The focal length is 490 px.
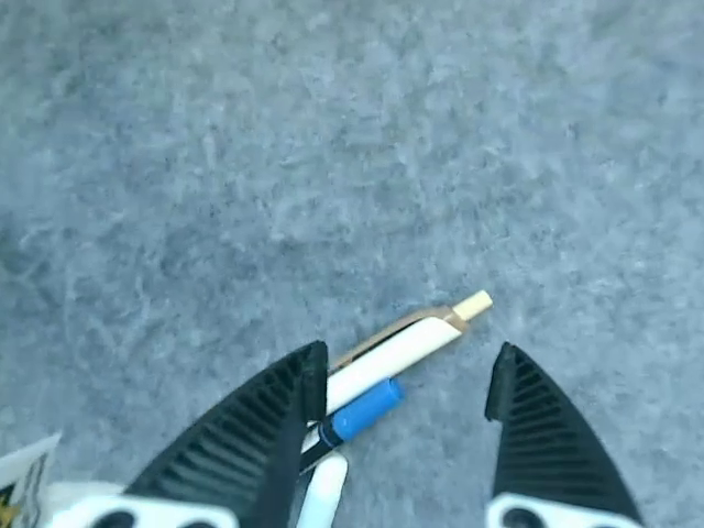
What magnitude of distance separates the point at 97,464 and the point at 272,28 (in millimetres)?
177

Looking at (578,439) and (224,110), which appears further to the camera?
(224,110)

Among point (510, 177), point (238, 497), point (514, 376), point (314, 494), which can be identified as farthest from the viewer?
point (314, 494)

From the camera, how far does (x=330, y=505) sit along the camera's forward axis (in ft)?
0.564

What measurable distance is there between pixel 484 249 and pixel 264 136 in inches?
3.07

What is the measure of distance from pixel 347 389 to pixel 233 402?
0.065 meters

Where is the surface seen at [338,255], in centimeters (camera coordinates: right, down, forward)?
(-0.8, -0.3, 16.2)

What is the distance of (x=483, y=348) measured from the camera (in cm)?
15.9

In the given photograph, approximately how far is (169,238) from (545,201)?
0.405ft

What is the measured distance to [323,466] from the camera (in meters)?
0.173

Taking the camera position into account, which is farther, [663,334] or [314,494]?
[314,494]

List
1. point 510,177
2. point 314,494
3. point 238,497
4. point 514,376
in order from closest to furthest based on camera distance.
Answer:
point 238,497 < point 514,376 < point 510,177 < point 314,494

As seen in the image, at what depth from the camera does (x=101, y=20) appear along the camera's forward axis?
0.162m

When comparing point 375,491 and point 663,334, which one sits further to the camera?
point 375,491

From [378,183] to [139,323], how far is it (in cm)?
10.2

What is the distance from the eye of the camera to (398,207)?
0.155m

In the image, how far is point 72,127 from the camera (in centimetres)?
17.1

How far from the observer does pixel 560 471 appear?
0.085m

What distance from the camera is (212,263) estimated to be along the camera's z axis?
0.560 feet

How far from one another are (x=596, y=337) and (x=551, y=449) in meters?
0.073

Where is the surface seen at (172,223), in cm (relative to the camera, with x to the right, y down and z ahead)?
(-6.6, -1.4, 17.1)

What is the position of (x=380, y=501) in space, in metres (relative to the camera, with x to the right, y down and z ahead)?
(0.006, 0.084, 0.177)

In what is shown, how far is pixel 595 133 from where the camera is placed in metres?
0.141
